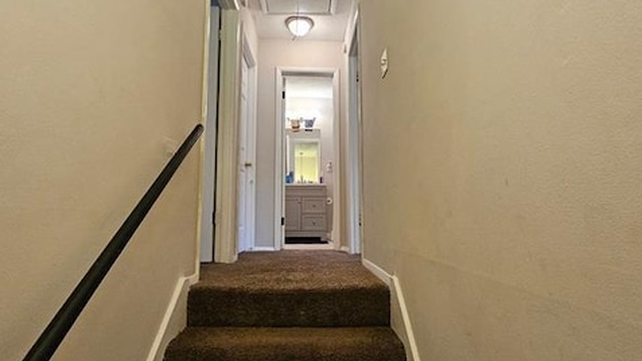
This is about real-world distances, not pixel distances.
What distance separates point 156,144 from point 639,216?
4.77 ft

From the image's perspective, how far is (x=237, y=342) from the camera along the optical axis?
1607mm

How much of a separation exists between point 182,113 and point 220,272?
1.12 m

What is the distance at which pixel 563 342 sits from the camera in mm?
665

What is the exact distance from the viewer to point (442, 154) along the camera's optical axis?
121cm

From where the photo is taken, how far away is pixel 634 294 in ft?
1.72

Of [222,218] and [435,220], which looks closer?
[435,220]

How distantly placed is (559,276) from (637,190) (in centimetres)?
22

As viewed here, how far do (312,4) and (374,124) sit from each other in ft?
6.68

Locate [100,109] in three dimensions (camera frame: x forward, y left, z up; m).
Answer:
(1.03, 0.65, 0.21)

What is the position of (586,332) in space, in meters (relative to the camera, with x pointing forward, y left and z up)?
(0.61, -0.44, -0.25)

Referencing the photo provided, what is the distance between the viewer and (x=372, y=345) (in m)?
1.61

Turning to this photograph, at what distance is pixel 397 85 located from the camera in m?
1.75

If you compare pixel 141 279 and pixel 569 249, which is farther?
pixel 141 279

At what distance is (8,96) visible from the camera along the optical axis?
0.70 meters

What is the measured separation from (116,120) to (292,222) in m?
5.94

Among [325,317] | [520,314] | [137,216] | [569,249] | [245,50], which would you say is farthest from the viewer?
[245,50]

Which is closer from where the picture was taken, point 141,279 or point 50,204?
point 50,204

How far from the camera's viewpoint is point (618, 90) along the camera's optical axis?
1.79ft

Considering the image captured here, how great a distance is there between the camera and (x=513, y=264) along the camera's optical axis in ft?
2.66

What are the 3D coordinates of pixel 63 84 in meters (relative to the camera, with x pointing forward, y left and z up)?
(0.86, 0.64, 0.24)

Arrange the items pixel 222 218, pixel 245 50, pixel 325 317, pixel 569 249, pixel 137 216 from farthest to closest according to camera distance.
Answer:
pixel 245 50 > pixel 222 218 > pixel 325 317 > pixel 137 216 > pixel 569 249

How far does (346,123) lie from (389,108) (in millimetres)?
2138
